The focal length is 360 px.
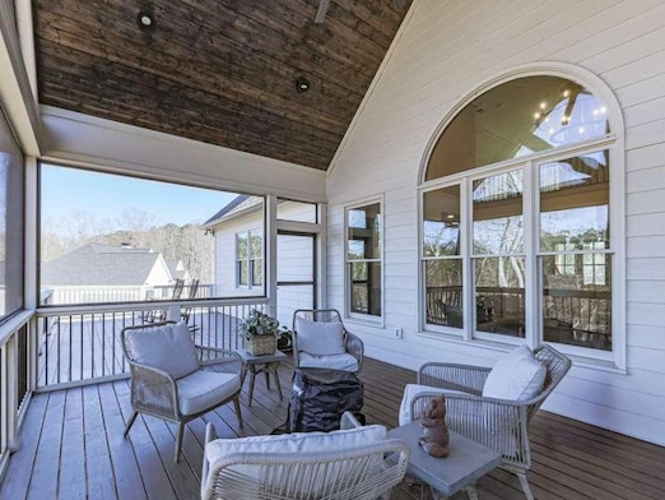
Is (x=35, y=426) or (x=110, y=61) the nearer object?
(x=35, y=426)

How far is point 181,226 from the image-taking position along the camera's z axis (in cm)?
521

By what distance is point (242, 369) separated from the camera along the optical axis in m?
3.21

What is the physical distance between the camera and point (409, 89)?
5.12 m

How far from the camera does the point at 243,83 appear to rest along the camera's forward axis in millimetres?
4859

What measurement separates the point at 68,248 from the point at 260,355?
2799 millimetres

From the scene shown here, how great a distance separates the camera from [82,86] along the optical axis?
4.08m

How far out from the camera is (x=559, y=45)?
359 centimetres

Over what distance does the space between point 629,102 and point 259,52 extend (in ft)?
13.1

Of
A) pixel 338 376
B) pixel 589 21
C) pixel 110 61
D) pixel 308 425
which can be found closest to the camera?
pixel 308 425

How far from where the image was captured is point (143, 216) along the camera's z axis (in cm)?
488

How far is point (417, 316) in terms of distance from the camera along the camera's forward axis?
192 inches

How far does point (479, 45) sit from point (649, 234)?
2748 millimetres

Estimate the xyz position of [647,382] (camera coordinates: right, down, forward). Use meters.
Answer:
(2.56, 1.08, 2.92)

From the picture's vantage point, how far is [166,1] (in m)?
3.83

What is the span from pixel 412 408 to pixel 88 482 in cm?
215

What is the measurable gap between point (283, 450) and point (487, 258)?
3742 mm

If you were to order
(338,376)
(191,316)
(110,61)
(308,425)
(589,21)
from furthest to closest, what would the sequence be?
(191,316) > (110,61) > (589,21) > (338,376) > (308,425)

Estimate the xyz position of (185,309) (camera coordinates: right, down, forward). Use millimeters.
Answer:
(-2197, 885, 5201)

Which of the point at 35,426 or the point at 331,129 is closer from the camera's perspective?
the point at 35,426

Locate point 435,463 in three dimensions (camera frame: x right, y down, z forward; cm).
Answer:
(49, 103, 168)

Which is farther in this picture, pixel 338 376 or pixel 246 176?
pixel 246 176

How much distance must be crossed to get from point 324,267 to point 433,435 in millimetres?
4843
